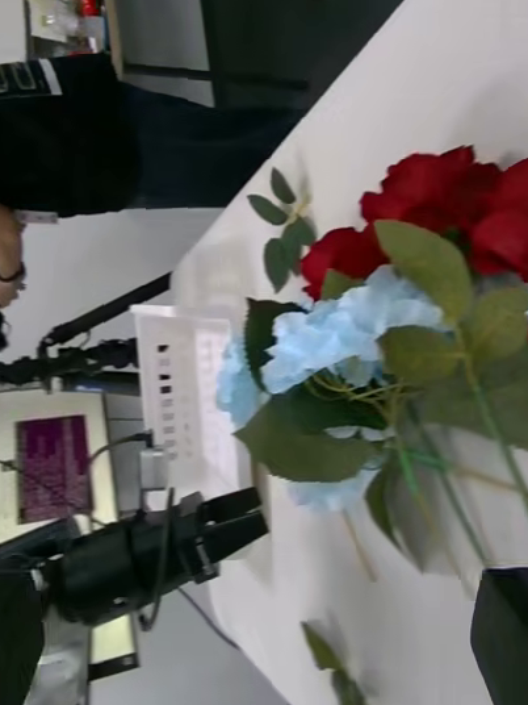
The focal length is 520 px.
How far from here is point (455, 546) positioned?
16.13 inches

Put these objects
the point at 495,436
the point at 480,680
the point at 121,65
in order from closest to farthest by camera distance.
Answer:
the point at 495,436 < the point at 480,680 < the point at 121,65

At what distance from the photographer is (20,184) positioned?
2.906ft

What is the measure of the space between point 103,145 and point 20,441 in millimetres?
1431

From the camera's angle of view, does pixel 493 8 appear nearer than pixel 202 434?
Yes

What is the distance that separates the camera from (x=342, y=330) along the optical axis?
1.061 feet

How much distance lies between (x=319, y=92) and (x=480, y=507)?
1776 mm

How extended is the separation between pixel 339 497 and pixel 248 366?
13.4 centimetres

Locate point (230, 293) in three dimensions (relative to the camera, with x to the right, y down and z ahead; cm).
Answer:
(-5.2, -9.1, 79.3)

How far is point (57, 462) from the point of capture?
6.523ft

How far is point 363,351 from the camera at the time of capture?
33.3 cm

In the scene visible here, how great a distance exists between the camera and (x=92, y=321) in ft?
3.839

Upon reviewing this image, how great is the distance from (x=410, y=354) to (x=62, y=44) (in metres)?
2.229

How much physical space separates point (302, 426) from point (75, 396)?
1910 mm

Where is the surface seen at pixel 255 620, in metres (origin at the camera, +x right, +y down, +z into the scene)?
(-0.014, 0.430, 0.845)

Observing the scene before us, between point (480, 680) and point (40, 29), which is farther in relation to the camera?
point (40, 29)

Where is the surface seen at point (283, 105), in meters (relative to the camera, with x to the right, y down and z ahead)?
(0.077, -1.000, 2.048)

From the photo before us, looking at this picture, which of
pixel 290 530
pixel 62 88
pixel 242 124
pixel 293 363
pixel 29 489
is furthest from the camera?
pixel 29 489

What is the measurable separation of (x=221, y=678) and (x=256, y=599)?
6.553ft

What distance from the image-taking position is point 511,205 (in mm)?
252

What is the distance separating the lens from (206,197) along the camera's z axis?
1.060 m

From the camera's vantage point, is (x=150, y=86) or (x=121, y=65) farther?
(x=150, y=86)

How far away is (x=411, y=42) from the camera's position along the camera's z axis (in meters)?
0.387
